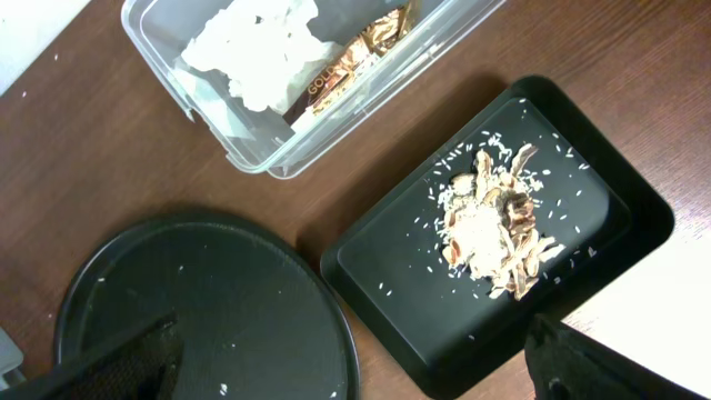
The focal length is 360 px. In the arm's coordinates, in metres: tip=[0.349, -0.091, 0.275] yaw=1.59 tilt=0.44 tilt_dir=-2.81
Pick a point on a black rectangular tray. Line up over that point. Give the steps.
Black rectangular tray: pixel (450, 332)
Going straight down, the gripper lands at: (393, 228)
Error right in the picture ≈ 0.059 m
Error up in the picture ≈ -0.106 m
Picture right, in the arm's axes = (cos(yaw), sin(yaw)) = (cos(1.59), sin(1.59)) = (-0.019, 1.000)
Picture up, in the arm's axes = (-sin(yaw), cos(yaw)) = (-1.000, -0.019)
Move = error right × picture right + error up × picture up = 0.059 × (-0.019, 1.000) + (-0.106) × (-1.000, -0.019) = (0.105, 0.061) m
Goal = tip + move = (0.349, -0.091) + (0.105, 0.061) = (0.454, -0.030) m
Length of the move = √(0.105² + 0.061²) = 0.121 m
Lined up to begin with (within 0.02 m)? 0.121 ≥ 0.02, so no
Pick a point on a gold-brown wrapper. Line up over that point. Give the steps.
Gold-brown wrapper: pixel (381, 35)
Going straight down, the gripper lands at: (393, 228)
Error right in the picture ≈ -0.009 m
Error up in the picture ≈ 0.185 m
Picture right, in the arm's axes = (cos(yaw), sin(yaw)) = (cos(1.59), sin(1.59)) = (-0.019, 1.000)
Picture up, in the arm's axes = (-sin(yaw), cos(yaw)) = (-1.000, -0.019)
Move = error right × picture right + error up × picture up = -0.009 × (-0.019, 1.000) + 0.185 × (-1.000, -0.019) = (-0.185, -0.013) m
Goal = tip + move = (0.349, -0.091) + (-0.185, -0.013) = (0.164, -0.104) m
Length of the move = √((-0.185)² + (-0.013)²) = 0.185 m
Lined up to begin with (within 0.02 m)? 0.185 ≥ 0.02, so no
